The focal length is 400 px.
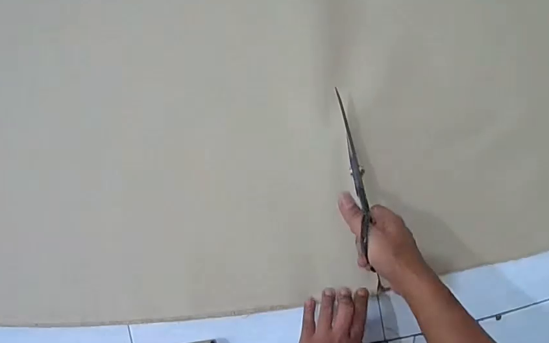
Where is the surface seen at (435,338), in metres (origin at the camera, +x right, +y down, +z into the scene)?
(0.166, 0.177, 0.370)

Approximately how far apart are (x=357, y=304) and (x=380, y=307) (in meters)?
0.060

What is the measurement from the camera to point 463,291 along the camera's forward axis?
1.635 ft

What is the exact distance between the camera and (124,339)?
58.2 cm

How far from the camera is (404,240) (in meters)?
0.430

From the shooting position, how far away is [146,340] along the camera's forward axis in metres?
0.585

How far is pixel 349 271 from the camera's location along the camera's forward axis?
517mm

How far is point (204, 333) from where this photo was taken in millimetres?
564

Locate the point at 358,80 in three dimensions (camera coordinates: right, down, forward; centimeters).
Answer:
(11.9, -13.4, 56.1)

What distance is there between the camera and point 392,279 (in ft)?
1.325

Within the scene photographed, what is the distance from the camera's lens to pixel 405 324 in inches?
19.96

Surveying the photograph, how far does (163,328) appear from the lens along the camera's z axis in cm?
58.5

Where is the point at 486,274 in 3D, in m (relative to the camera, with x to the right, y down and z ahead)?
(0.297, 0.146, 0.492)
